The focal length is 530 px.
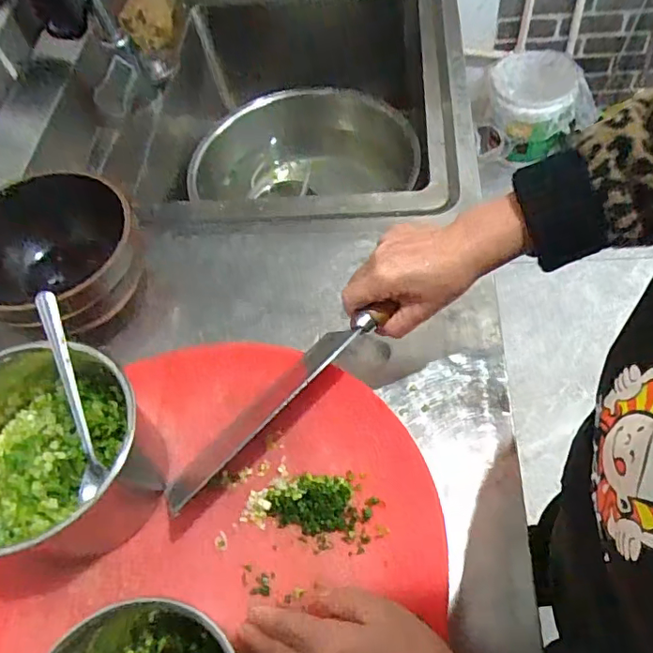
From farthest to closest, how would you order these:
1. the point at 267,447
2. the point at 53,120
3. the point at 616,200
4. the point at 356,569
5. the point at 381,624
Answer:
the point at 53,120 → the point at 267,447 → the point at 356,569 → the point at 616,200 → the point at 381,624

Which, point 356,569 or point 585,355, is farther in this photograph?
point 585,355

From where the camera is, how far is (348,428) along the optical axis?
478 millimetres

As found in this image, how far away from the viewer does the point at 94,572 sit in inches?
17.32

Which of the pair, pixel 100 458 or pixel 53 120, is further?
pixel 53 120

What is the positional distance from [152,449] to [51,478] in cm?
8.6

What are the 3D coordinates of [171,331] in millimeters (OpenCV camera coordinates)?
(-170, 9, 615)

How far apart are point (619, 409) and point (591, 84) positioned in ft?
5.602

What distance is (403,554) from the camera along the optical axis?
41.2 cm

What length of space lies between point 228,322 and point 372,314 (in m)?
0.213

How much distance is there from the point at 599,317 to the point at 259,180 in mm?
948

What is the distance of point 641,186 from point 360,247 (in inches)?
12.98

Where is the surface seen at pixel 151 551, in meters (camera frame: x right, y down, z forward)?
(-0.142, 0.187, 0.444)

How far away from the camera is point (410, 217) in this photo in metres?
0.678

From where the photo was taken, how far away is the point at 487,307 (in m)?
0.545

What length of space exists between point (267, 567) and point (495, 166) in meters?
1.483

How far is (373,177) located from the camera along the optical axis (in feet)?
3.386

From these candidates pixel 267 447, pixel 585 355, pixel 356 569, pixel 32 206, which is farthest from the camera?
pixel 585 355

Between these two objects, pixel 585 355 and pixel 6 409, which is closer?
pixel 6 409

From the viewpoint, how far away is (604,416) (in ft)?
0.835

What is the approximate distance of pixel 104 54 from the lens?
0.852m

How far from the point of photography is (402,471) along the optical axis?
0.446 m

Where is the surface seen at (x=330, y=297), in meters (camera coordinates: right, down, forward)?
(0.007, -0.030, 0.601)
